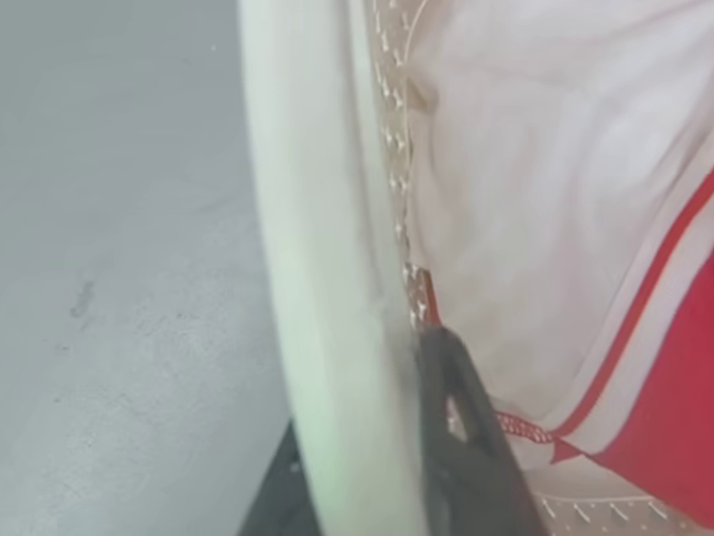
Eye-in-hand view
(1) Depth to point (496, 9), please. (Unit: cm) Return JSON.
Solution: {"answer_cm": 19.2}
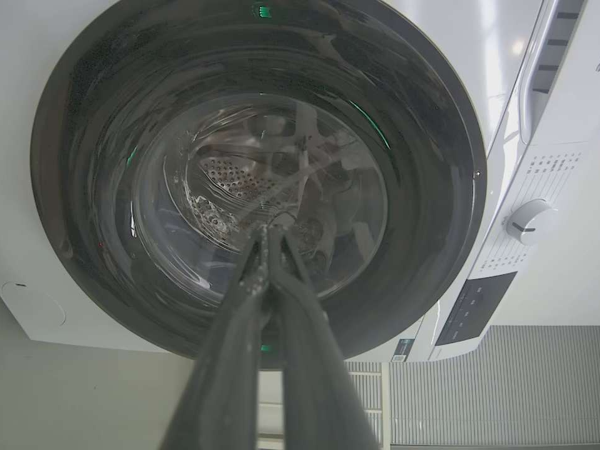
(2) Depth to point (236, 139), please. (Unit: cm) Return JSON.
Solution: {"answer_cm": 36.1}
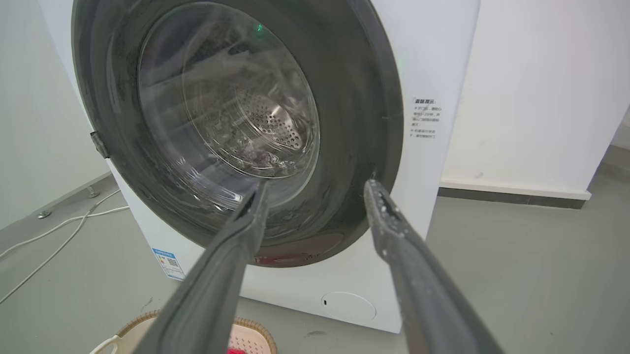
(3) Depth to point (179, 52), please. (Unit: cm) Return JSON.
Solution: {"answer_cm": 35.4}
